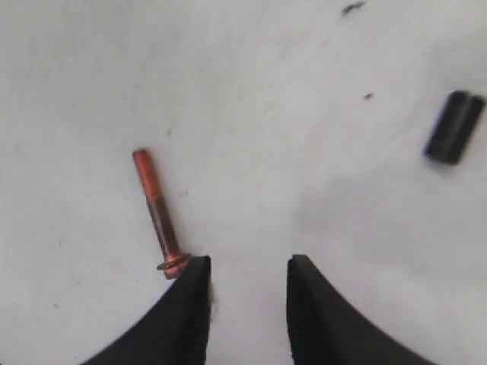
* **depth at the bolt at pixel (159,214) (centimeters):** 21
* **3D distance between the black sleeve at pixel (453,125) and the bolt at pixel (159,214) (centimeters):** 16
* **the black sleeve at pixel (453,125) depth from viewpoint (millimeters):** 179
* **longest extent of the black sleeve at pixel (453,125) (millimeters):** 36
